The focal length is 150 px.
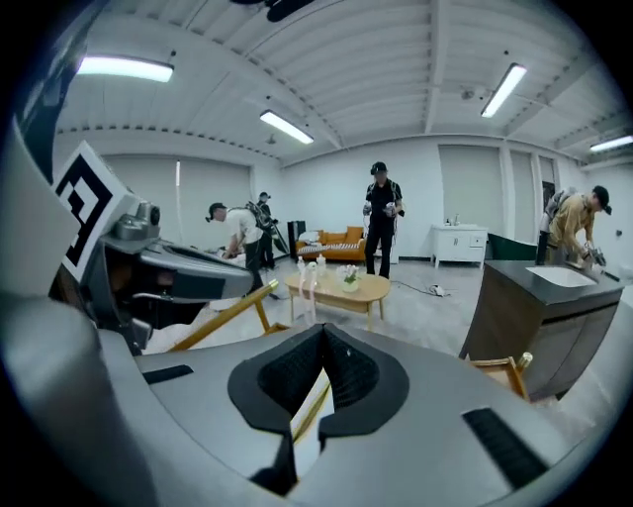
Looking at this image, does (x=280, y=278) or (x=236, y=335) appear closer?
(x=236, y=335)

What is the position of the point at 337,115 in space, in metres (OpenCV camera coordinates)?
(0.254, -2.398, 2.044)

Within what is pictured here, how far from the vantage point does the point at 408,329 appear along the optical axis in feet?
3.832

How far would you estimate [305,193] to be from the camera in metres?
3.812

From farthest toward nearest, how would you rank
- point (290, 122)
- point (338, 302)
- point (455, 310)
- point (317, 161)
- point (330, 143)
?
point (317, 161), point (330, 143), point (290, 122), point (455, 310), point (338, 302)

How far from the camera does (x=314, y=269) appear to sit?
4.027ft

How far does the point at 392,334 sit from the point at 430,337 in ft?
1.132

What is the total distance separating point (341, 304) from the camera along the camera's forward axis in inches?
42.47

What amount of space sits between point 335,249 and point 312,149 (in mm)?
2572

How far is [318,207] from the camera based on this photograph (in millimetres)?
3728

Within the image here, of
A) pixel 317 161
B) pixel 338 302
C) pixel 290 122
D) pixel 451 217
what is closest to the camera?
pixel 338 302

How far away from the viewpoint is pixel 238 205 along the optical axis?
316.3 centimetres

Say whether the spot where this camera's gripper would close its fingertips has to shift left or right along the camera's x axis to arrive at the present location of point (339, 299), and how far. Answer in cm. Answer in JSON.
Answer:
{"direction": "right", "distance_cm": 13.0}

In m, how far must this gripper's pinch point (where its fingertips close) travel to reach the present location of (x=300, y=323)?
1.502

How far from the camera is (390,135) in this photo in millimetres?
2419

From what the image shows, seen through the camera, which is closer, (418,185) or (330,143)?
(418,185)

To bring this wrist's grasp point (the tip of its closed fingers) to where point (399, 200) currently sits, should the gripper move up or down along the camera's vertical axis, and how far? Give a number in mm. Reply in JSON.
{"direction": "up", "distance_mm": 694}

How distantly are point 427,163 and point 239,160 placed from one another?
13.271ft

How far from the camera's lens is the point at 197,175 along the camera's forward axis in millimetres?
2238

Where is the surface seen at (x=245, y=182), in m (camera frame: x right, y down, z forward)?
(-1.913, -1.735, 3.241)

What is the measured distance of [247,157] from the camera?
297.2 cm

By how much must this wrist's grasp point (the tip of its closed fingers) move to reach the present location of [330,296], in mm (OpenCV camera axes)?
(64, 270, 966)

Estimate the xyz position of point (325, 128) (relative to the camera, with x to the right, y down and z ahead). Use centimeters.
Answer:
(5.0, -233.4, 231.1)

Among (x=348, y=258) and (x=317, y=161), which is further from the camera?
(x=317, y=161)

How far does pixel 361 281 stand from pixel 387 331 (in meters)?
0.527

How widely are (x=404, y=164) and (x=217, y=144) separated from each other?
3.884m

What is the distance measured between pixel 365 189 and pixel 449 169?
6.113 ft
